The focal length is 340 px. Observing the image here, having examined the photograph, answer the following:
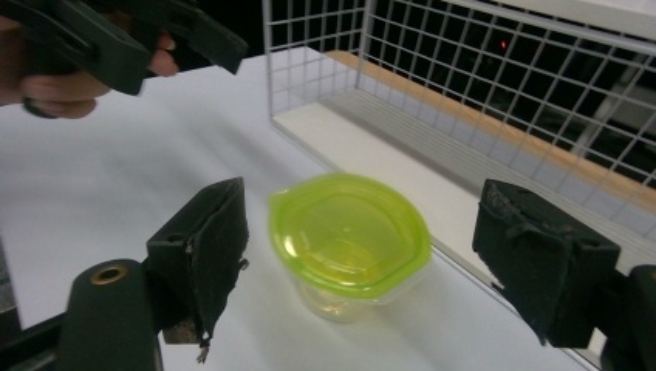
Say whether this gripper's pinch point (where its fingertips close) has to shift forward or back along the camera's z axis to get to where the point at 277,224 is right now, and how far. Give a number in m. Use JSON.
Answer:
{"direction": "forward", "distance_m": 0.107}

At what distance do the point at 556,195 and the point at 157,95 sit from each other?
0.503 meters

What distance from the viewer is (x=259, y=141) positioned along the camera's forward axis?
0.399 meters

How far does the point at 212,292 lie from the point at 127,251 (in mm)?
236

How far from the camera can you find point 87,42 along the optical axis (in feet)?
0.454

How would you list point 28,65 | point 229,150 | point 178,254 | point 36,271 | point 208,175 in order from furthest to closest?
point 229,150
point 208,175
point 36,271
point 28,65
point 178,254

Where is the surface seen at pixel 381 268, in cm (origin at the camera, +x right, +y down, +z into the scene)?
(3.3, 5.0, 20.3)

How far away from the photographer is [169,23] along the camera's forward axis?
0.712 feet

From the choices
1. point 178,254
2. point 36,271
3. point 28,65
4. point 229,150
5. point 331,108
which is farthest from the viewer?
point 331,108

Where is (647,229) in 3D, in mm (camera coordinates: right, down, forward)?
(298, 42, 312)

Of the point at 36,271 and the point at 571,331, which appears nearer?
the point at 571,331

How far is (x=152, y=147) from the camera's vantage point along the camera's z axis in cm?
37.1

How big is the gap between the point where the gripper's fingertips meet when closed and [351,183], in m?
0.145

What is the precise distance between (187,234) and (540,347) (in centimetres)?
26.3

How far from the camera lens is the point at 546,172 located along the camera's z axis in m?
0.364

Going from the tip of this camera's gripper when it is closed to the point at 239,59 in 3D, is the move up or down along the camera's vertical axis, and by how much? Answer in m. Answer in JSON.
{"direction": "up", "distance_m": 0.093}

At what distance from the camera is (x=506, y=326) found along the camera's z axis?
242mm

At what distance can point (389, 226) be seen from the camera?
23.3 centimetres

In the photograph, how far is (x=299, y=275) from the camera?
190 mm

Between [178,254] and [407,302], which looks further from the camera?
[407,302]

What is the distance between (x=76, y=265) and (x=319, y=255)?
191 mm

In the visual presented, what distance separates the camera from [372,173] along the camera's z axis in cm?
34.6

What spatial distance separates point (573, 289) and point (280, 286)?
0.694 feet

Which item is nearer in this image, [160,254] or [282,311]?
[160,254]

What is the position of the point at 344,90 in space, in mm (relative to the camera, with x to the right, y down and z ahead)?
(24, -137, 487)

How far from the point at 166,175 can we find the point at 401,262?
25.4 centimetres

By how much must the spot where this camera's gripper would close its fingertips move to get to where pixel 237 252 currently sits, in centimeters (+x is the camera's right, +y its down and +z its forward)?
(-3.2, 1.1, -2.5)
